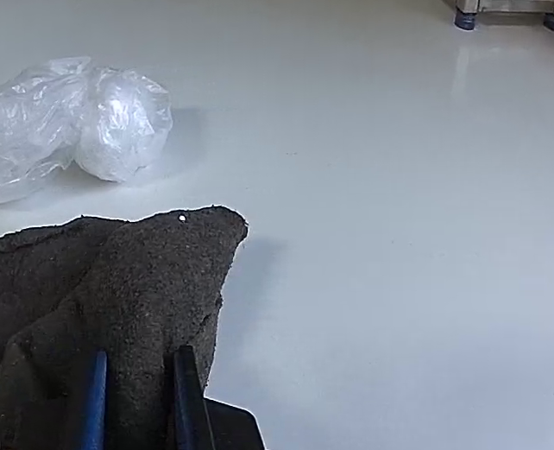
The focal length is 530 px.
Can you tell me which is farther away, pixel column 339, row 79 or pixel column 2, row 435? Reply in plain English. pixel column 339, row 79
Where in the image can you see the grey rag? column 116, row 286
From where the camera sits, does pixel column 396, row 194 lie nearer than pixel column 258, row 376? no
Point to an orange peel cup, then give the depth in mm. I don't see an orange peel cup.
